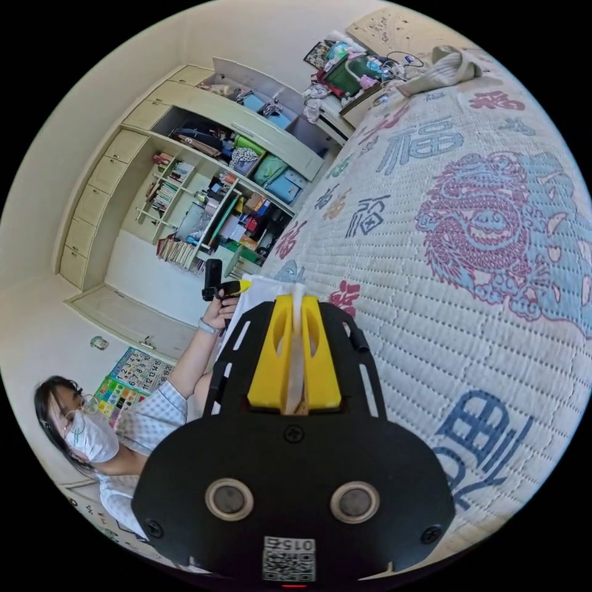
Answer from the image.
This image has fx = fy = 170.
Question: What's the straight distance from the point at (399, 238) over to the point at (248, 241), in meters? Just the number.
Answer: 2.28

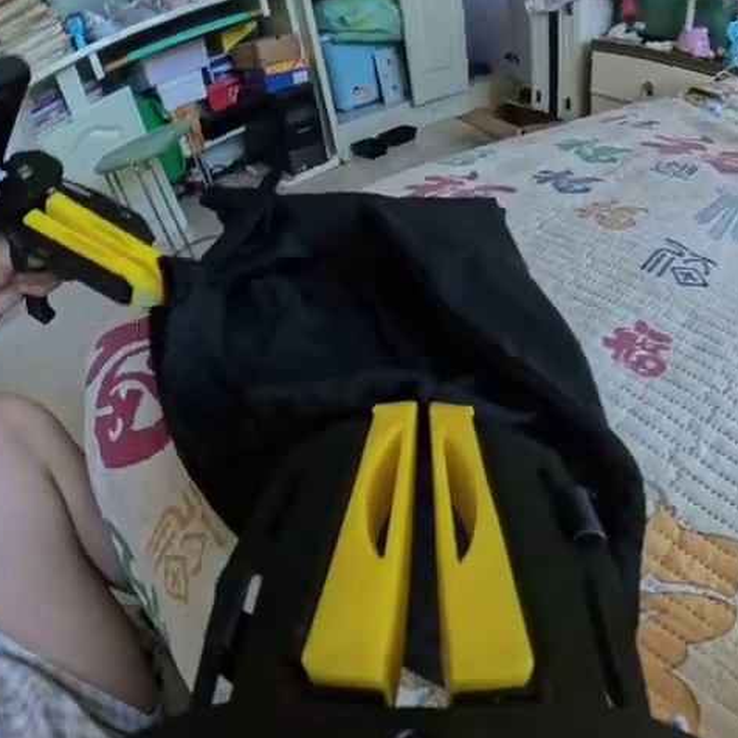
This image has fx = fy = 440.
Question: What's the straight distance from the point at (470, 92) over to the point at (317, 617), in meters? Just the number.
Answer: 2.80

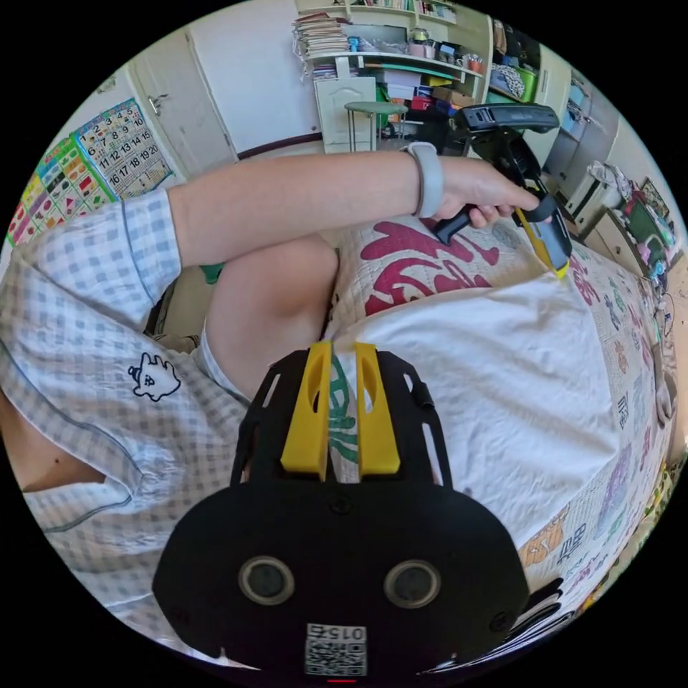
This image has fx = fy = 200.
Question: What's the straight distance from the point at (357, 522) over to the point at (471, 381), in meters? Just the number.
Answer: 0.17

